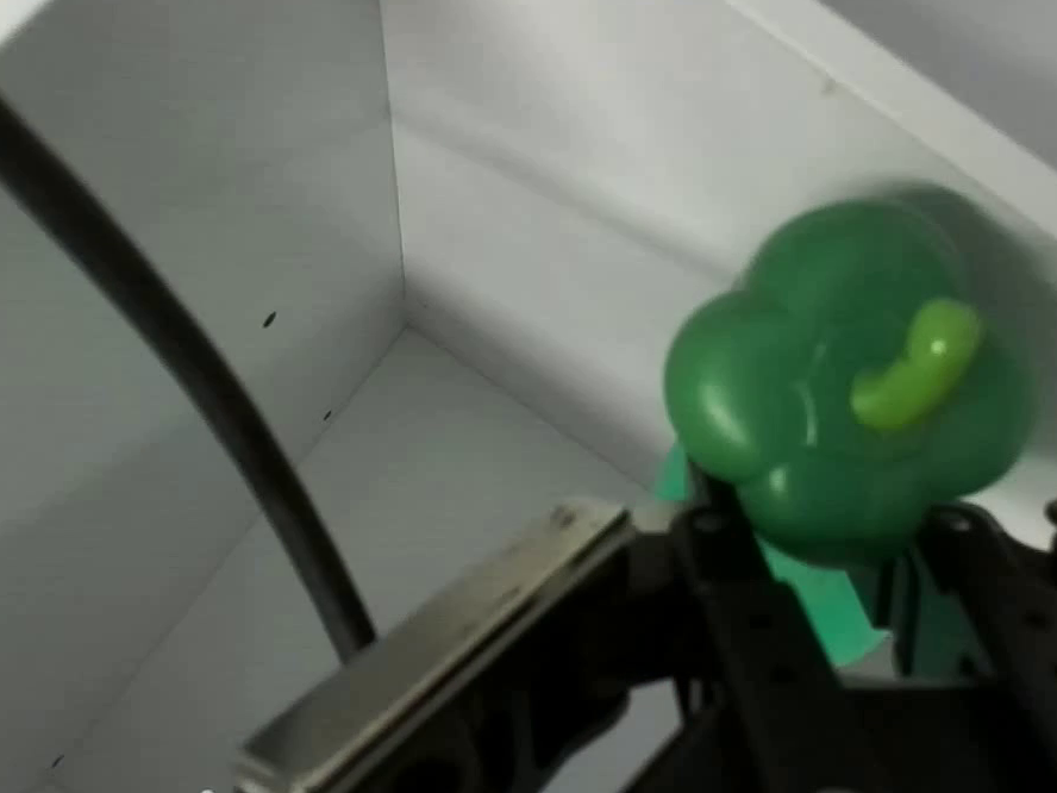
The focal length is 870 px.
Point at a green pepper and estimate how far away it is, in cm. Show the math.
Location: (844, 381)
Endpoints: (751, 262), (937, 502)
Apparent size = sqrt((937 - 751)**2 + (502 - 262)**2) = 304 px
Physical size ~ 4.4 cm
Depth = focal length * physical size / apparent size = 870 * 4.4 / 304 = 12.6 cm
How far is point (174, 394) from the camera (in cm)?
20.1
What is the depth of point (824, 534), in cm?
12.4
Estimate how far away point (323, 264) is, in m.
0.237
